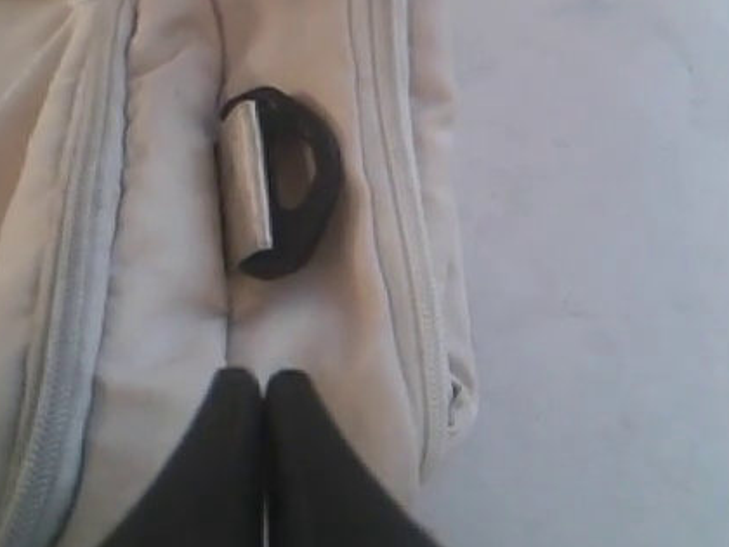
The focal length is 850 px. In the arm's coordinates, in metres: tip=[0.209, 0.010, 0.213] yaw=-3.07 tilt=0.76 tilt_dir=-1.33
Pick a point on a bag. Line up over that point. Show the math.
Bag: at (25, 14)
Spot straight below the gripper: (335, 517)
Gap right in the picture ≈ -0.115 m
Gap up in the picture ≈ 0.186 m
Picture right, in the arm's axes = (cos(yaw), sin(yaw)) = (cos(-3.07), sin(-3.07)) = (-0.997, -0.072)
Picture up, in the arm's axes = (-sin(yaw), cos(yaw)) = (0.072, -0.997)
Move = gap right * picture right + gap up * picture up = -0.115 * (-0.997, -0.072) + 0.186 * (0.072, -0.997) = (0.128, -0.177) m
New position = tip + move = (0.209, 0.010) + (0.128, -0.177) = (0.337, -0.167) m
Distance to move = sqrt(0.128^2 + (-0.177)^2) = 0.218 m
Lined up before the move (within 0.02 m)? 0.218 >= 0.02, so no
